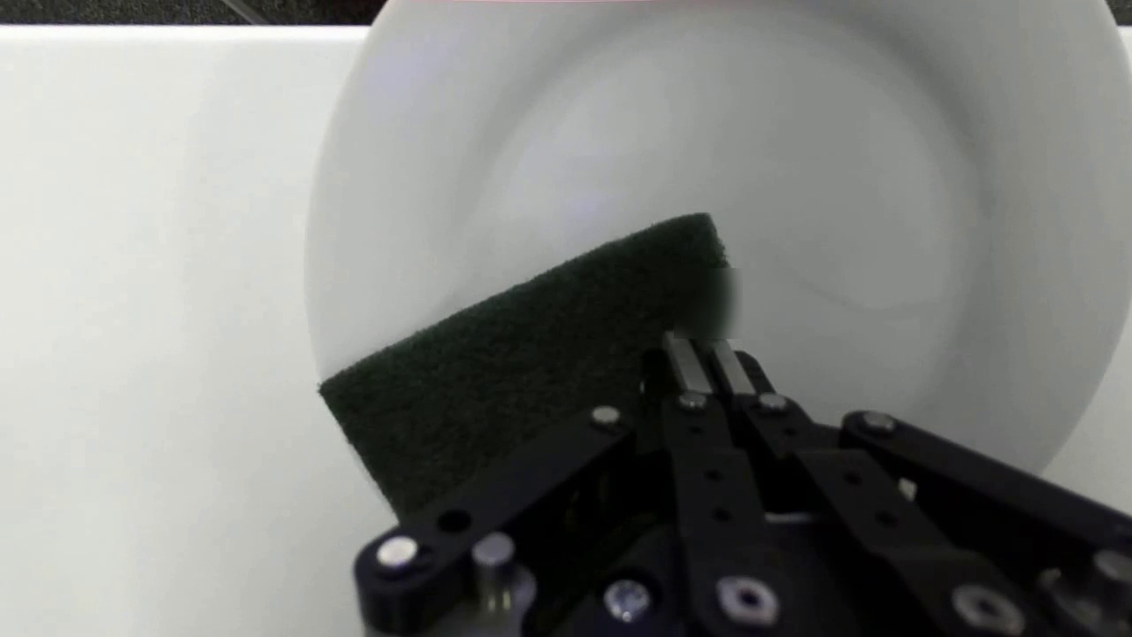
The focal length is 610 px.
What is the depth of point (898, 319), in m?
0.196
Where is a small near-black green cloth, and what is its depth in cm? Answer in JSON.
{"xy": [528, 356], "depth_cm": 17.0}
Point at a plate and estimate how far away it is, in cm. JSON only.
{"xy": [890, 135], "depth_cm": 18.2}
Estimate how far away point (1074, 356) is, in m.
0.185
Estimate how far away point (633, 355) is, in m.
0.174
